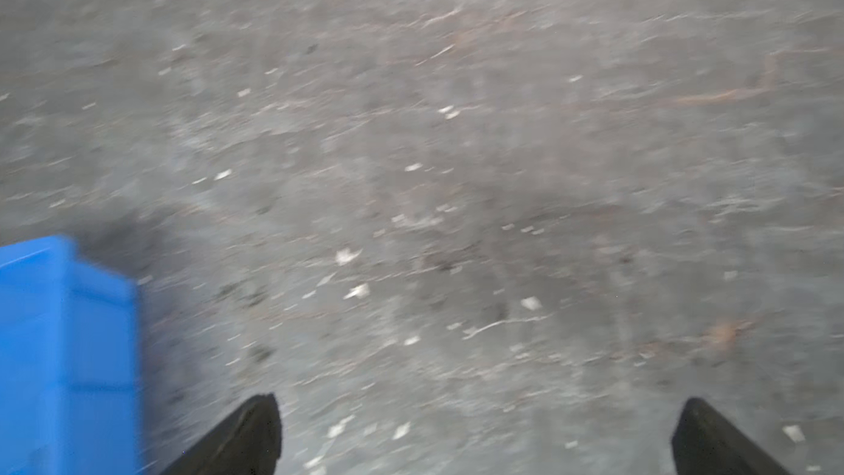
**Should the TCP slide left or right to align with the blue bin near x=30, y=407?
1: left
2: right**
1: left

**how far do I still have to push forward to be even with the blue bin
1: 6.9 inches
2: 3.7 inches
3: 1.9 inches
4: 13.2 inches**
2: 3.7 inches

